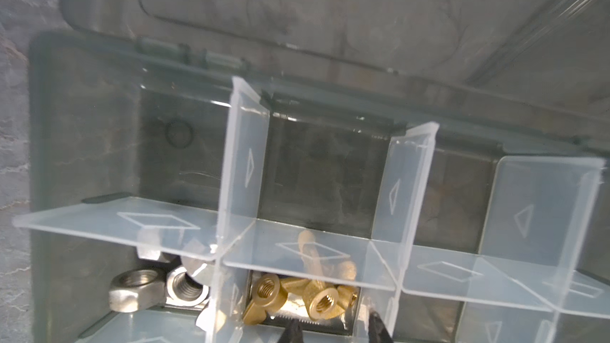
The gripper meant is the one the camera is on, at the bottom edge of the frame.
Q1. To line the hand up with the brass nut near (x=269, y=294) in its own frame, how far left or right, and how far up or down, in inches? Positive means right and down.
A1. -1.6, 0.9

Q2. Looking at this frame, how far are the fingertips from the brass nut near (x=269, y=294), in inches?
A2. 2.5

